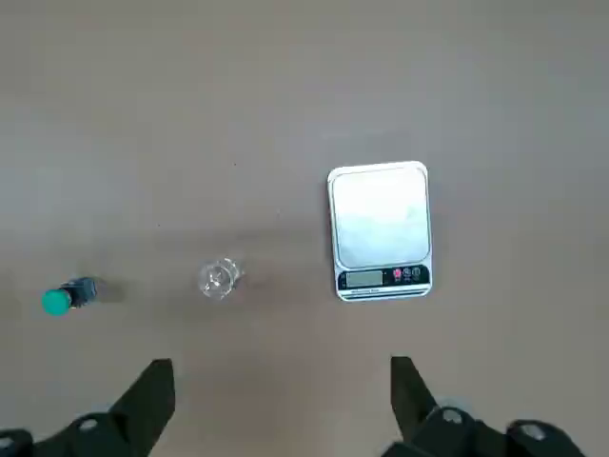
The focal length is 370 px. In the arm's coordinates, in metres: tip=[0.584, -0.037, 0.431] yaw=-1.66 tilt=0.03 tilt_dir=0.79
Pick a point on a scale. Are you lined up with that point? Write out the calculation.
Scale: at (379, 202)
Spot straight below the gripper: (307, 239)
Offset right in the image ≈ 0.104 m
Offset up in the image ≈ 0.058 m
Image right, in the arm's axes = (cos(yaw), sin(yaw)) = (cos(-1.66), sin(-1.66)) = (-0.089, -0.996)
Image up, in the arm's axes = (-sin(yaw), cos(yaw)) = (0.996, -0.089)
Move = offset right * image right + offset up * image up = 0.104 * (-0.089, -0.996) + 0.058 * (0.996, -0.089) = (0.049, -0.109) m
Target = tip + move = (0.584, -0.037) + (0.049, -0.109) = (0.633, -0.146) m
Distance to move = sqrt(0.049^2 + (-0.109)^2) = 0.120 m
Lined up (within 0.02 m)? 0.120 >= 0.02, so no
